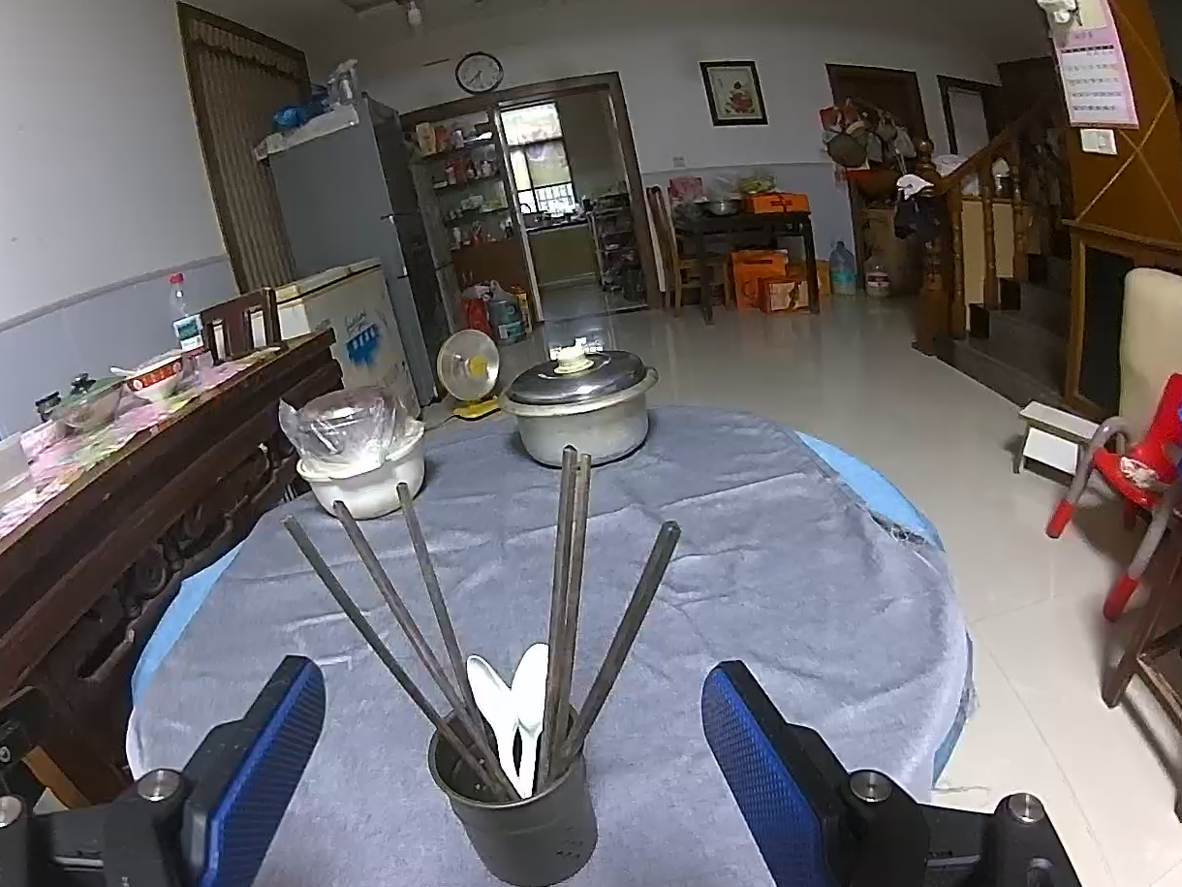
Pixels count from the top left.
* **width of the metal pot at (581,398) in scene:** 200 millimetres
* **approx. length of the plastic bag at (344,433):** 172 millimetres
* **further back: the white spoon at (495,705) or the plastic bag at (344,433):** the plastic bag
